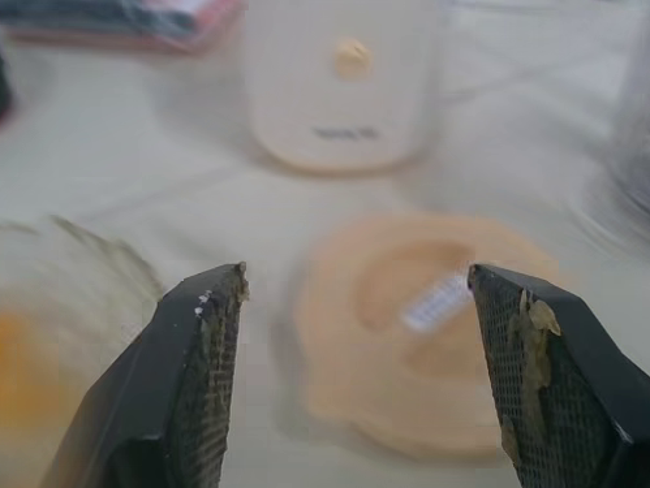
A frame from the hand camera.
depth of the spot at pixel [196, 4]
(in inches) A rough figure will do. 17 in
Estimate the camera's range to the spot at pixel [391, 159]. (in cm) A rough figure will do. 33 cm
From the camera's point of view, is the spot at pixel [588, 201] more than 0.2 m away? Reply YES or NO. YES
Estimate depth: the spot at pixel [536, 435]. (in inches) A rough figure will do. 3 in
